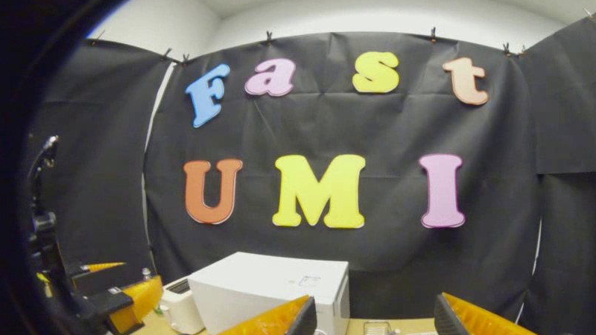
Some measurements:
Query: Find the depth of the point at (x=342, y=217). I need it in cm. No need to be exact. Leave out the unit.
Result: 87
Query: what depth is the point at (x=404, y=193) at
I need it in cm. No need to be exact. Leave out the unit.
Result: 80
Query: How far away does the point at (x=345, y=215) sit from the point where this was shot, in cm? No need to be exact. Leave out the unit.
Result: 86
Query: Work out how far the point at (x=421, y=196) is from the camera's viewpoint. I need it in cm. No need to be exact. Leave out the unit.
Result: 78
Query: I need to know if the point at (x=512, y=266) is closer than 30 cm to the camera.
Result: no
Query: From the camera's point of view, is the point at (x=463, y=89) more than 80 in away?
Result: no
